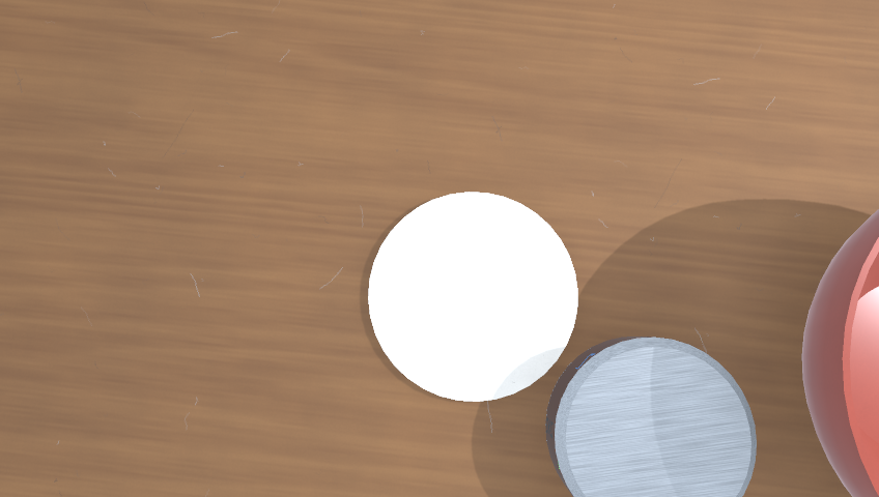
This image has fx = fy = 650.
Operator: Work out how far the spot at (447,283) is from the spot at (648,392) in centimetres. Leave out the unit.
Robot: 10.2
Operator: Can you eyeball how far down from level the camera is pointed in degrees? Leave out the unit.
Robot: 83
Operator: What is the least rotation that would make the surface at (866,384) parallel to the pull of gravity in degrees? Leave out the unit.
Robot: 90
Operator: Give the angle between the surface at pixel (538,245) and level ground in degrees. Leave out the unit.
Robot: 0
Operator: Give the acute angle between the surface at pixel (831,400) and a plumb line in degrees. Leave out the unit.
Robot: 3
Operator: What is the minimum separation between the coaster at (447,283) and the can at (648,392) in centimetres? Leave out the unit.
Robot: 0.6
